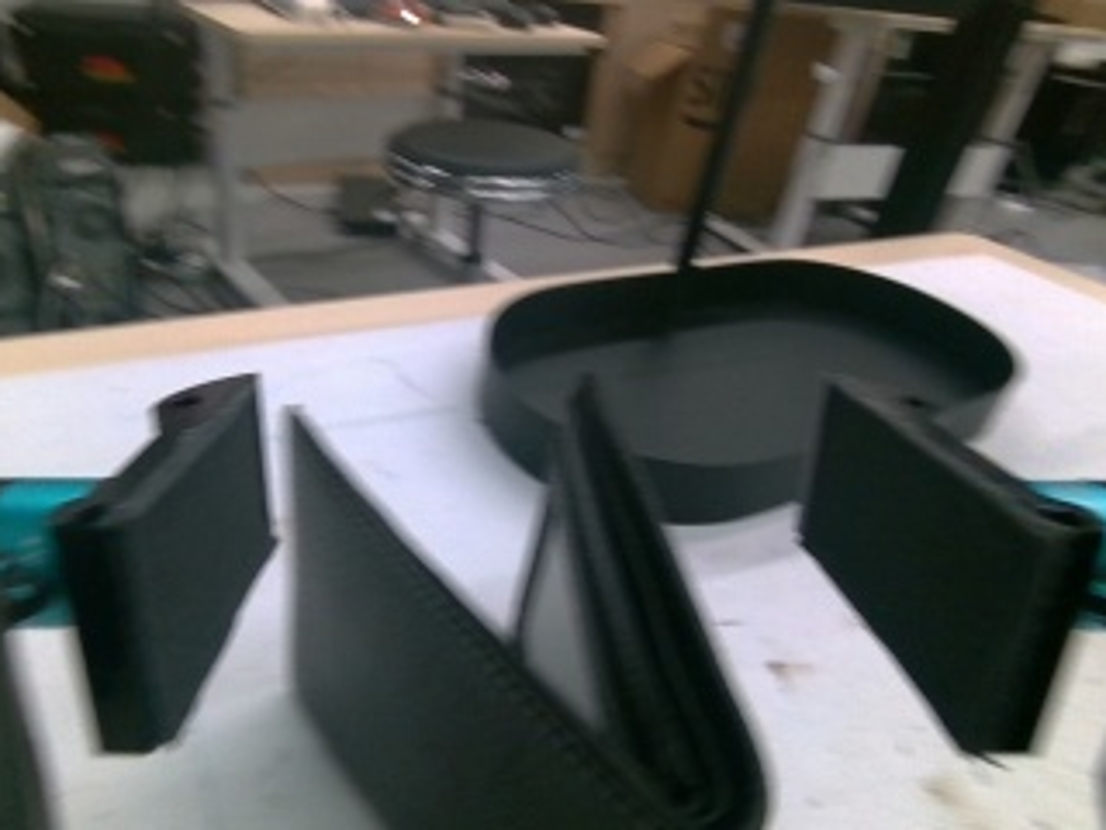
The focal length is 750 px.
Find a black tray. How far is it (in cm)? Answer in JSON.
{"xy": [710, 347], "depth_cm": 41.8}
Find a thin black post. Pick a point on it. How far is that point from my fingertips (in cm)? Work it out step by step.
Where the fingertips would meet: pixel (534, 464), depth ≈ 11.4 cm
Thin black post: pixel (986, 32), depth ≈ 119.3 cm
Forward = object depth − fingertip depth = 119.3 − 11.4 = 107.9 cm
Right of the fingertips ≈ 81.8 cm
Down from the fingertips ≈ -62.1 cm
Straight-line distance = √(forward² + right² + down²) = √(107.9² + 81.8² + (-62.1)²) = 149.0 cm
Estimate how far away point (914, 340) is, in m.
0.439
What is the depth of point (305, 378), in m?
0.352
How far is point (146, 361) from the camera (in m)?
0.352
